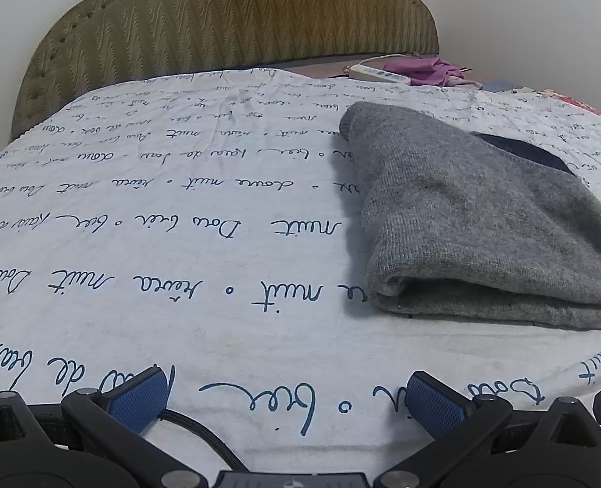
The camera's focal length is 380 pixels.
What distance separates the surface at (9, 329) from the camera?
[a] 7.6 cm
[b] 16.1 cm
[b] 16.1 cm
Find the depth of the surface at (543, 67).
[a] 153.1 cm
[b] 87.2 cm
[a] 153.1 cm
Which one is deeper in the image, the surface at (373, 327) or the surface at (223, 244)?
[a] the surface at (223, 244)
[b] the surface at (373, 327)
[a] the surface at (223, 244)
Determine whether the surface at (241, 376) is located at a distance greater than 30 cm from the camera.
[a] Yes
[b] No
[b] No
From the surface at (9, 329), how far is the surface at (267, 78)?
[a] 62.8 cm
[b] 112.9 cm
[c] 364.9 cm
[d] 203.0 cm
[a] 62.8 cm
